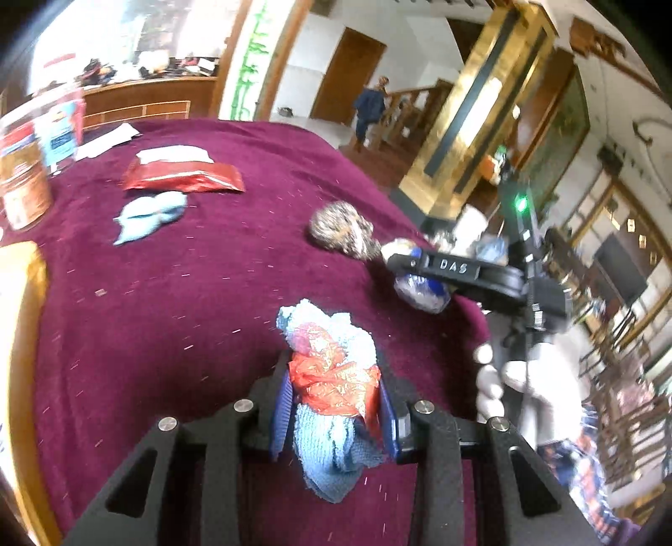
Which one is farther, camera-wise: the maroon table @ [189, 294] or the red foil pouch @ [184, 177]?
The red foil pouch.
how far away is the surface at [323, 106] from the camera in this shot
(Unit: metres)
Approximately 3.769 metres.
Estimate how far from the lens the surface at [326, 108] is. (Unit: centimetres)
Approximately 381.1 centimetres.
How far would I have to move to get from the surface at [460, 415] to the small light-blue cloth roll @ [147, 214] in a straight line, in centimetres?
Approximately 36.2 centimetres.
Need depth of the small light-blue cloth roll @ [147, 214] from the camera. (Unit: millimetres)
Approximately 203 millimetres.
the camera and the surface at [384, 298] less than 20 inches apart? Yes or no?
Yes.
